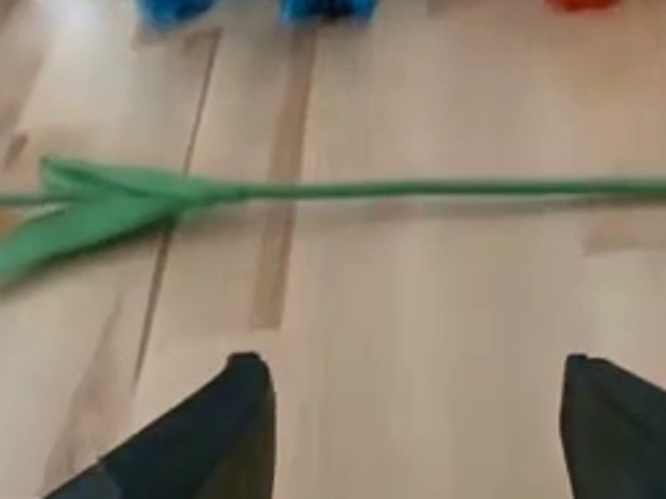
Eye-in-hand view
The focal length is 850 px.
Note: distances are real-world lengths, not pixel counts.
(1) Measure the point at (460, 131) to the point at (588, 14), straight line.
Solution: I'd say 6.8 cm.
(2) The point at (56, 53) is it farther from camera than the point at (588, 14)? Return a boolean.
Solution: true
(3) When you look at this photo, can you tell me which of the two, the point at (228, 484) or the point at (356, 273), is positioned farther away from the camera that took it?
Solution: The point at (356, 273) is the farther one.
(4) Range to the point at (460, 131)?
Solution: 27.6 cm or so.
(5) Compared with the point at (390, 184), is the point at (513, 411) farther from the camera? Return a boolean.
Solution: false
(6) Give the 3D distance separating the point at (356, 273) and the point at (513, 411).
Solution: That's roughly 6.6 cm.
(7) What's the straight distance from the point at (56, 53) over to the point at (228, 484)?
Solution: About 34.5 cm, straight-line.
